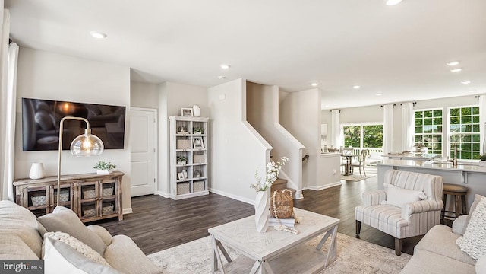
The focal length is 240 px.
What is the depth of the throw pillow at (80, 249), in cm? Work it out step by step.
Edge pixels: (43, 245), (110, 265)
Actual size ≈ 39.5 cm
Size in pixels = √((110 − 43)² + (265 − 245)²) = 70 px
Depth = focal length × actual size ÷ size in pixels = 240 × 39.5 ÷ 70 = 135.4 cm
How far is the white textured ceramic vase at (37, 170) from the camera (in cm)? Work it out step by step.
Edge pixels: (36, 162), (36, 179)
Actual size ≈ 23.2 cm
Size in pixels = 179 − 162 = 17 px
Depth = focal length × actual size ÷ size in pixels = 240 × 23.2 ÷ 17 = 327.5 cm
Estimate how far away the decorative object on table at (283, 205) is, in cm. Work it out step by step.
Edge pixels: (283, 189), (283, 218)
Actual size ≈ 30.8 cm
Size in pixels = 218 − 189 = 29 px
Depth = focal length × actual size ÷ size in pixels = 240 × 30.8 ÷ 29 = 254.9 cm
